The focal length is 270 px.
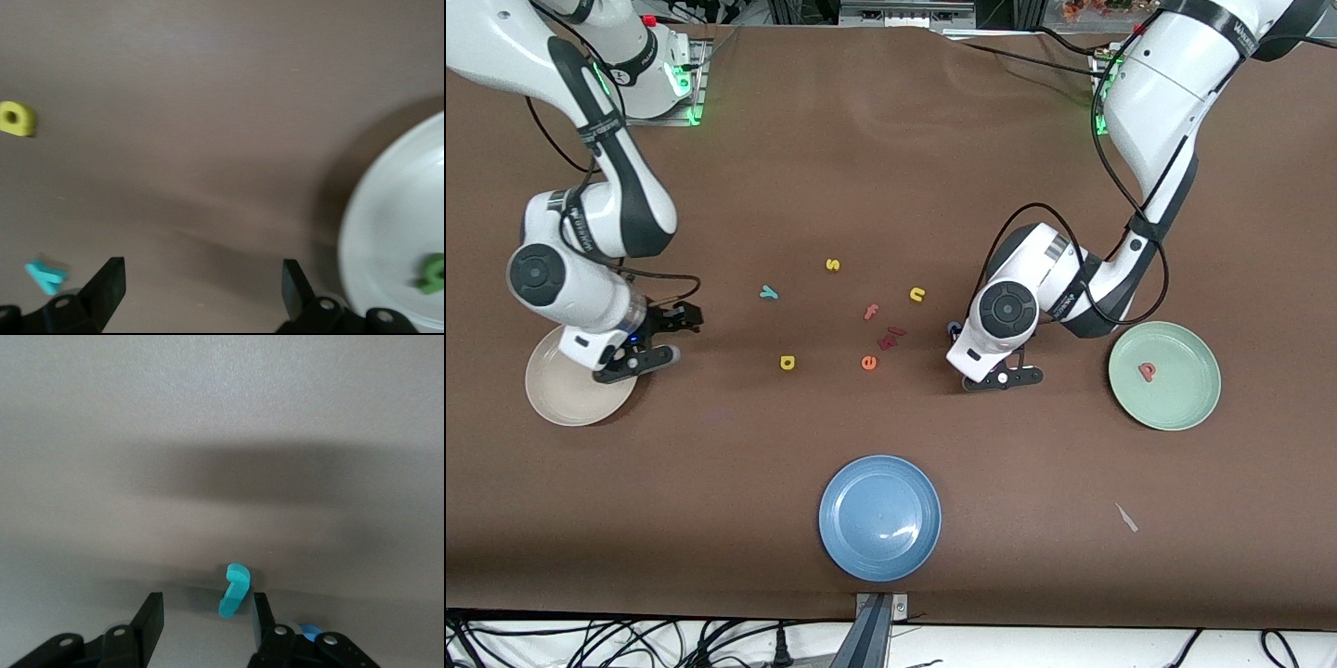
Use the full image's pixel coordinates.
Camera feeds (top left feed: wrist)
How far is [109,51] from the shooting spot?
19.5 centimetres

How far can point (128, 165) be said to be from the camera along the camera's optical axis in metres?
0.213

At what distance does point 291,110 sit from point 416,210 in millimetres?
115

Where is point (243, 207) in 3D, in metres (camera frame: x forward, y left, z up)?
(0.210, -0.015, -0.031)

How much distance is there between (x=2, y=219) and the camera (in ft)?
0.774

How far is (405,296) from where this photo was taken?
0.673 ft

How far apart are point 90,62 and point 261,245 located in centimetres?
19.2

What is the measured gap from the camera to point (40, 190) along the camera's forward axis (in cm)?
22.6

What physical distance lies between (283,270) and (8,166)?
23.5 centimetres

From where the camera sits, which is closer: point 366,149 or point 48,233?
point 366,149

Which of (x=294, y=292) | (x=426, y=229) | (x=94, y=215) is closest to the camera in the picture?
(x=294, y=292)

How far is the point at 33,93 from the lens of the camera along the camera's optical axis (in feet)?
0.684

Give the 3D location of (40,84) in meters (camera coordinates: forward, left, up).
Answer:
(0.206, 0.142, 0.065)

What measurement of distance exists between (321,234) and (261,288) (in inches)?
2.66

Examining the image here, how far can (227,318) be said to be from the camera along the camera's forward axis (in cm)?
23.3

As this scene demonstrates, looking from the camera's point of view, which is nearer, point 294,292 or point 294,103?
point 294,292

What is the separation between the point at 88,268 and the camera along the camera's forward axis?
0.237m

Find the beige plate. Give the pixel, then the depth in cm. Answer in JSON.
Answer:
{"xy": [389, 236], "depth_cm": 19.7}
